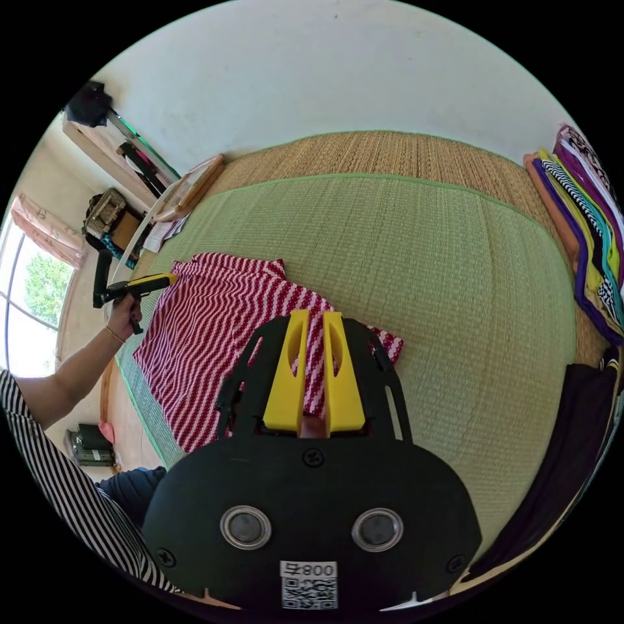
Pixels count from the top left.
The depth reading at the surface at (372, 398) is 6.7 centimeters.
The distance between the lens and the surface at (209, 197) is 42.6 centimeters.
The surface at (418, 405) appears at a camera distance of 14.1 centimeters.
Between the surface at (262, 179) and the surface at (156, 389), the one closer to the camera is the surface at (156, 389).
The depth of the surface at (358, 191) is 23.9 centimeters.
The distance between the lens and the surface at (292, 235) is 25.4 centimeters.
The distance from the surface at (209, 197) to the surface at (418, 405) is 67.1 centimeters.
